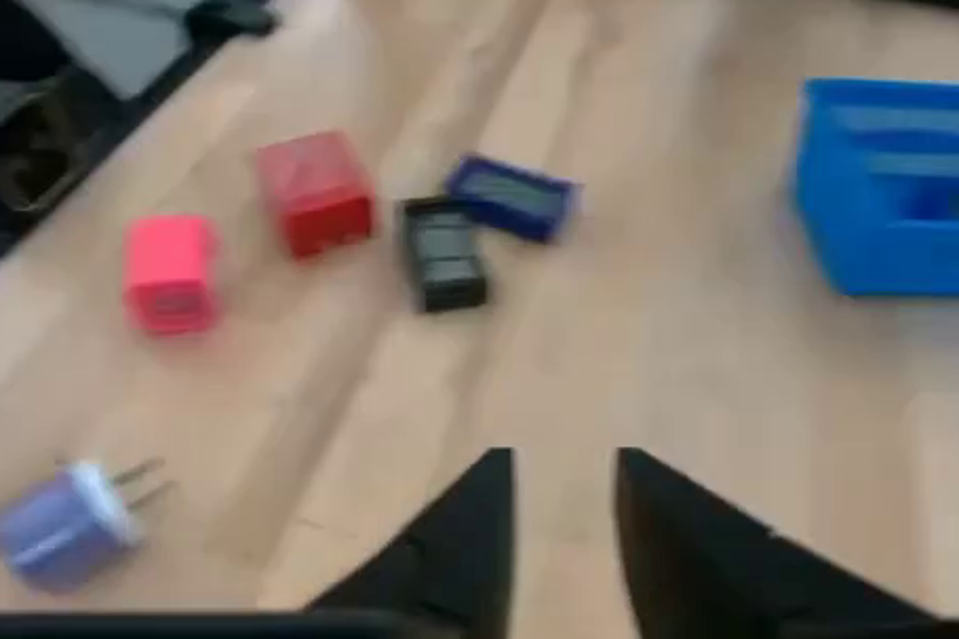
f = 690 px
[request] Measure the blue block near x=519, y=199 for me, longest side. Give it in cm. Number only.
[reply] 6.4
